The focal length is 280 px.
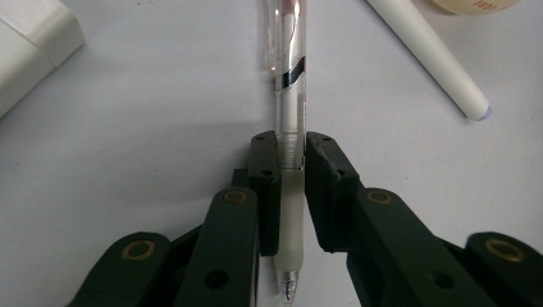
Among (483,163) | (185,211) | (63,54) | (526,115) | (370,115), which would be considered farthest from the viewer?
(526,115)

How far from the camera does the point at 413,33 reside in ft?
0.423

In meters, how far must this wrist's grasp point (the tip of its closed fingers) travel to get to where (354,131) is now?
0.036

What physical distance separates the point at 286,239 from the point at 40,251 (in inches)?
2.86

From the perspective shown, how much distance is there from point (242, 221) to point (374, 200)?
0.035 metres

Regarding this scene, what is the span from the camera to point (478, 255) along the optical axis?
5.6 cm

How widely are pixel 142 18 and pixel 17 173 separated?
0.189ft

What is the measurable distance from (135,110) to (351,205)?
7.2 cm

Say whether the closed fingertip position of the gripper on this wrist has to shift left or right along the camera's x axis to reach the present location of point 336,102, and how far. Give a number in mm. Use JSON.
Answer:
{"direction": "right", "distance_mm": 18}

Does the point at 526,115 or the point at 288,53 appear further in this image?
the point at 526,115

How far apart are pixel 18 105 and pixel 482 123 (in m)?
0.224

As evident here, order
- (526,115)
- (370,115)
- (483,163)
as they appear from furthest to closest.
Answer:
(526,115)
(483,163)
(370,115)

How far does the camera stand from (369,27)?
0.422 feet

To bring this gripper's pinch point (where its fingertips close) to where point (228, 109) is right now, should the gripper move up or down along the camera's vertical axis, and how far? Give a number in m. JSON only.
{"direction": "up", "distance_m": 0.023}

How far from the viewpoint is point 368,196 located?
0.073 metres

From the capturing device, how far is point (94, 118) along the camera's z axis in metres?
0.083

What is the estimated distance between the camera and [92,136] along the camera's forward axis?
8.3 centimetres

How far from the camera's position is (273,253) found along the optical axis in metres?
0.082

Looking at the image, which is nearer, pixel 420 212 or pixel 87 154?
pixel 87 154

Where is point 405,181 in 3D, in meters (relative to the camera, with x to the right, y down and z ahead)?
(0.071, 0.015, 0.144)

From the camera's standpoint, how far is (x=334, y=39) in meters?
0.120

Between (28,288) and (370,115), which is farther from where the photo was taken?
(370,115)

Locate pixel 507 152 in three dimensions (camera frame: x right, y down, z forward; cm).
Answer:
(16.2, 0.0, 18.8)

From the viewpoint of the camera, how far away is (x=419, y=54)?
136 millimetres

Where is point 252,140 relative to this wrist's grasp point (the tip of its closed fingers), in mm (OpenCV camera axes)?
(-17, -11, -13)

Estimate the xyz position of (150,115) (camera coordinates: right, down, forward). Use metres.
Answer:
(-0.039, -0.012, 0.090)

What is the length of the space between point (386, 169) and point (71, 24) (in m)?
0.133
